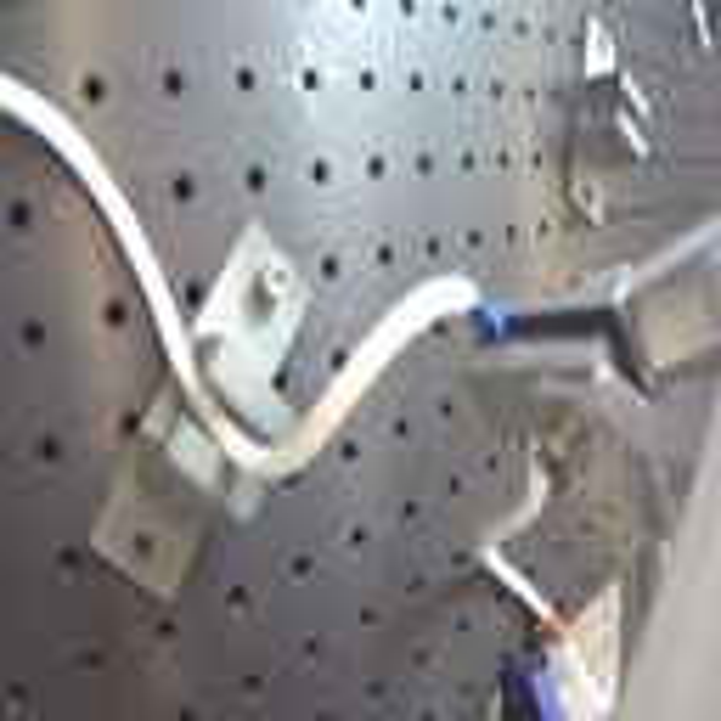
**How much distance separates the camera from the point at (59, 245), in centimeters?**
14.5 cm

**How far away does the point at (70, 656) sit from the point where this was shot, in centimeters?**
14.9 cm

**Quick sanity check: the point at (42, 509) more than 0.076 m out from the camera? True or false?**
true

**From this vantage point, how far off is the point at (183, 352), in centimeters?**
16.2 cm

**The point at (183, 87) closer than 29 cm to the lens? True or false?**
true

